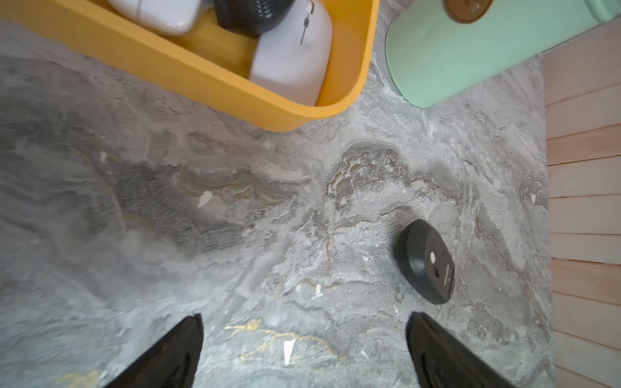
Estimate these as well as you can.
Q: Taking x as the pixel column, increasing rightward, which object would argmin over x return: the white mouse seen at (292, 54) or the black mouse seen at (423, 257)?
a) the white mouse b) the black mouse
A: a)
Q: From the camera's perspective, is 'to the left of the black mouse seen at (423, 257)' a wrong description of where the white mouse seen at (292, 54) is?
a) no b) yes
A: a)
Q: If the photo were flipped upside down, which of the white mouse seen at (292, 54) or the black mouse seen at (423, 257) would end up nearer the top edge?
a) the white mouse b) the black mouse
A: b)
